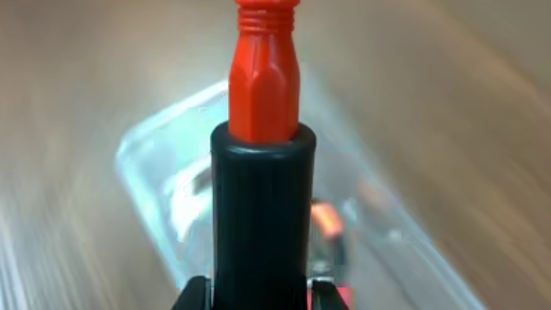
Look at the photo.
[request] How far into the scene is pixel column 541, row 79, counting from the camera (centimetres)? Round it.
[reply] Pixel column 541, row 79 sits about 54 cm away.
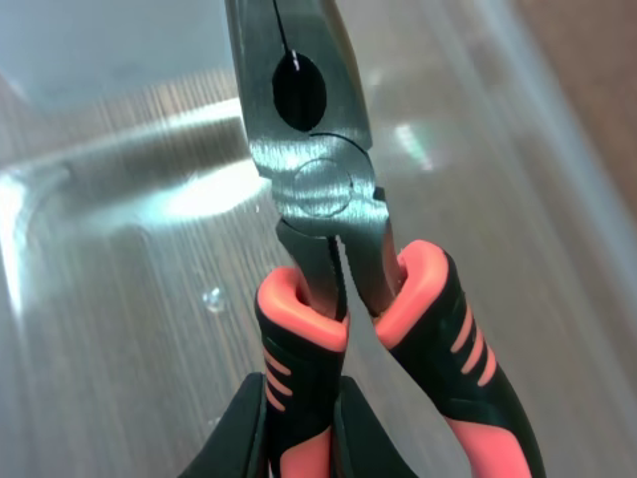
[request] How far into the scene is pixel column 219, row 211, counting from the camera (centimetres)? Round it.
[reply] Pixel column 219, row 211 sits about 18 cm away.
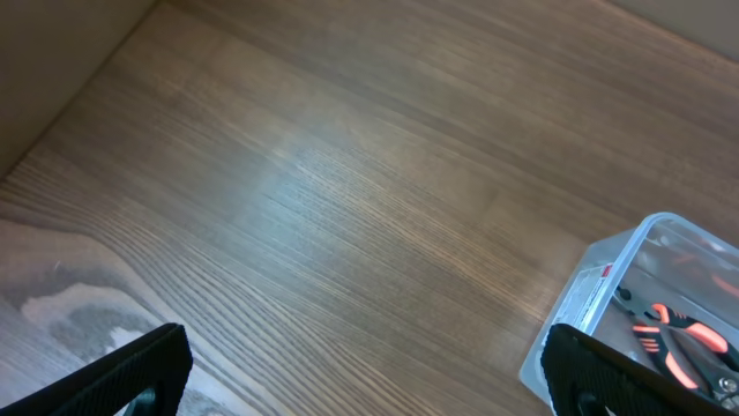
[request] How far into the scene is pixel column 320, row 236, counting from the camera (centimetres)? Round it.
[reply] Pixel column 320, row 236 sits about 39 cm away.
